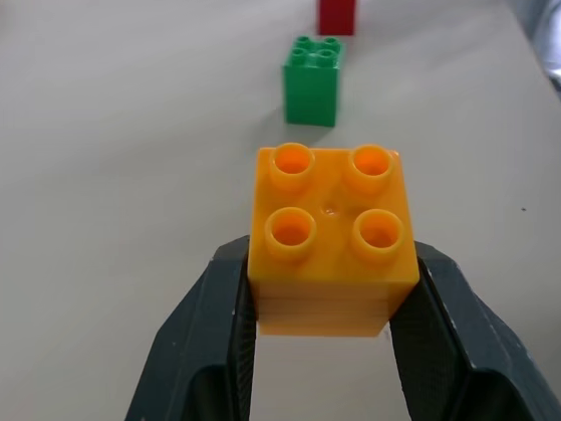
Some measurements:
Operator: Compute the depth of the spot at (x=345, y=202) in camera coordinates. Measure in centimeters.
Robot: 8.2 cm
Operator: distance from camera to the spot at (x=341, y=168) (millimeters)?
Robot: 87 mm
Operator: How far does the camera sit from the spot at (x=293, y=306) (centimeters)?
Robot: 8.4 cm
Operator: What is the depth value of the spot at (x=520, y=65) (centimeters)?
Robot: 26.3 cm
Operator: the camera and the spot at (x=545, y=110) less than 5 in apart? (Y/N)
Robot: N
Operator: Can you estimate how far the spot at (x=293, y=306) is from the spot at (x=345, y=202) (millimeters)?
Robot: 25 mm
